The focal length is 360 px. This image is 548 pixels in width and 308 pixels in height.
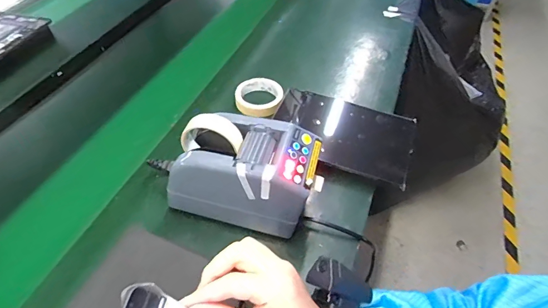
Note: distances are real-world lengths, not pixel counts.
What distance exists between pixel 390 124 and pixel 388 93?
0.12 m

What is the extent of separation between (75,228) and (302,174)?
379mm

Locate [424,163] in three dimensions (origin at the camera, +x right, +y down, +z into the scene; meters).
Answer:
(0.557, 0.034, 1.316)

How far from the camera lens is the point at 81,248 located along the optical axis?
556 mm

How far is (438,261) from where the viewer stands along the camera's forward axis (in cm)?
133.6

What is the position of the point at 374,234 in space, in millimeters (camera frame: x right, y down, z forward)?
(383, 307, 1357)

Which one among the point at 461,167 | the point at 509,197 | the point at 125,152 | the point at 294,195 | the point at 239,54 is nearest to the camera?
the point at 294,195

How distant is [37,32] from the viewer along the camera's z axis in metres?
0.89

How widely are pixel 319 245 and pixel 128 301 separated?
33.6cm

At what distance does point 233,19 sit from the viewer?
1.00 meters

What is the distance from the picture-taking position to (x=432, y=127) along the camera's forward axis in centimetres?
120.2

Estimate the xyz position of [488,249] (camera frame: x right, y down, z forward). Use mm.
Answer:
(775, 345, 1286)

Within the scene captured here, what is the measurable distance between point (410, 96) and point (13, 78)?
1108mm

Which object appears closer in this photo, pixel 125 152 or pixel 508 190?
pixel 125 152

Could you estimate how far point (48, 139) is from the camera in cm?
78.9

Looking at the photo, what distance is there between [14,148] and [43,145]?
6.8 centimetres

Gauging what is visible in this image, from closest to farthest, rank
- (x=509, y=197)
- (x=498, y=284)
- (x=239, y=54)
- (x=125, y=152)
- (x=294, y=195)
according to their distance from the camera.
(x=498, y=284) → (x=294, y=195) → (x=125, y=152) → (x=239, y=54) → (x=509, y=197)

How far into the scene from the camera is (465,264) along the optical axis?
130.2cm

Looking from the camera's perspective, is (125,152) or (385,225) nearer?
(125,152)

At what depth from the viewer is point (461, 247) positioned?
4.273 ft

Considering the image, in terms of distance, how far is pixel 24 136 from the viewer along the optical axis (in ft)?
2.42

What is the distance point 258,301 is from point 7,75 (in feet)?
2.91

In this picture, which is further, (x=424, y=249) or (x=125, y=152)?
(x=424, y=249)
